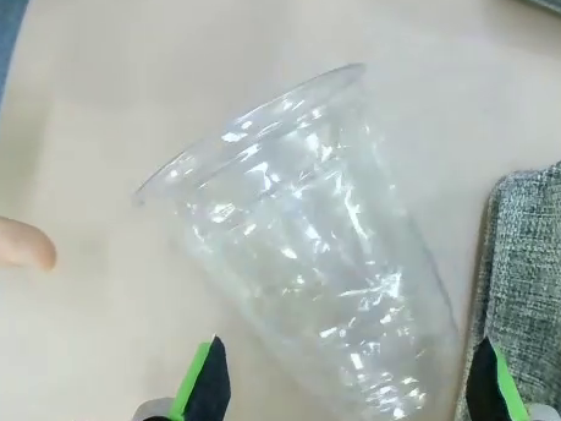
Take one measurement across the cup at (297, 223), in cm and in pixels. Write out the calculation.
Actual size ≈ 15.7 cm
Opposite edges: (241, 116), (401, 419)
Size in pixels = √((401 - 241)² + (419 - 116)²) = 343 px
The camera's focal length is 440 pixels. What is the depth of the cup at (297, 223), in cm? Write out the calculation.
Distance from the camera = focal length × actual size / size in pixels = 440 × 15.7 / 343 = 20.1 cm
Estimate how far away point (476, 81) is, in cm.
19.1
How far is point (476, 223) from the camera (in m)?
0.193
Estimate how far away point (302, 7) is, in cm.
18.9
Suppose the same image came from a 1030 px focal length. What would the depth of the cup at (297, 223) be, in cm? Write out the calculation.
Distance from the camera = focal length × actual size / size in pixels = 1030 × 15.7 / 343 = 47.1 cm
